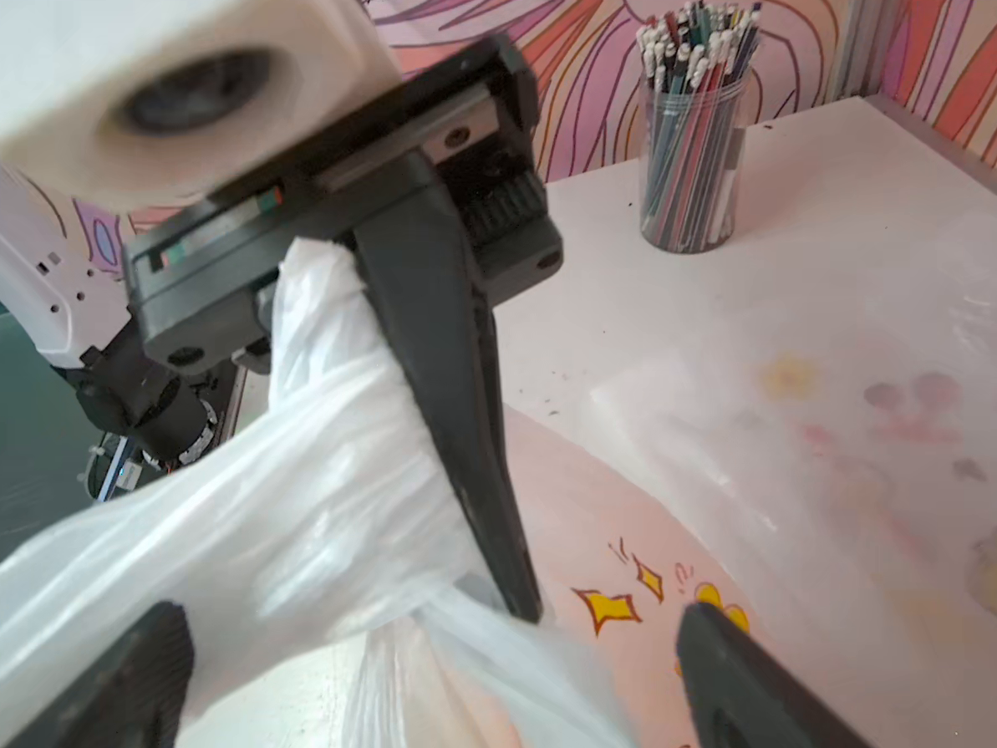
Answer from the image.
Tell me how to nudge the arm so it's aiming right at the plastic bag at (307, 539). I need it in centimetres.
2.4 cm left and 0.5 cm up
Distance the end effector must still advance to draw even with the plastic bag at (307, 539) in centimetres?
1.4 cm
